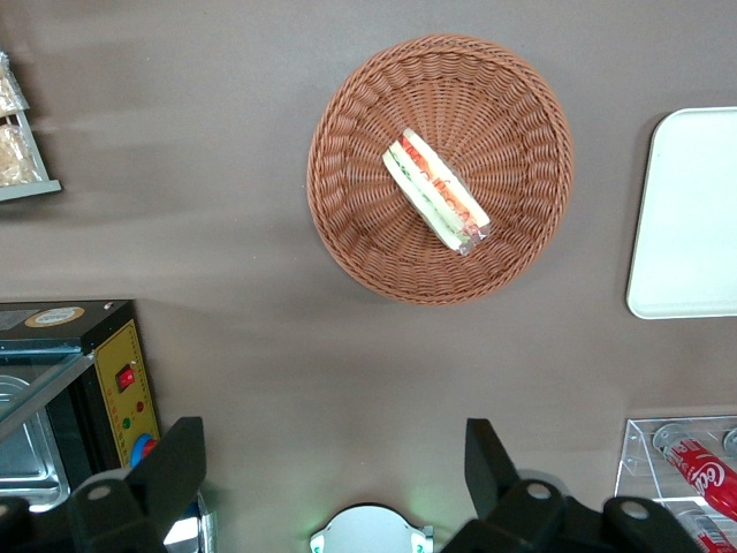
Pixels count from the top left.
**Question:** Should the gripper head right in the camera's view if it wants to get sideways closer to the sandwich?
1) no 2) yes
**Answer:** 2

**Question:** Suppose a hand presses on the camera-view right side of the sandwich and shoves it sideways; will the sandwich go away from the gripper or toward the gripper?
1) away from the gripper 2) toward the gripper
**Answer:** 2

